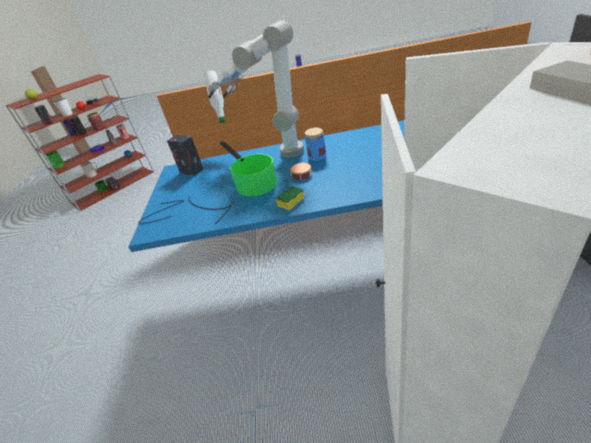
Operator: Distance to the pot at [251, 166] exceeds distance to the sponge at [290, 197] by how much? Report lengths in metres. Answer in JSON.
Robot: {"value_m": 0.22}
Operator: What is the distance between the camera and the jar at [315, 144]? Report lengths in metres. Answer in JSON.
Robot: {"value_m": 1.46}
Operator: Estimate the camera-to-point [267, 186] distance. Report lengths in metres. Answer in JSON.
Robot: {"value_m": 1.37}
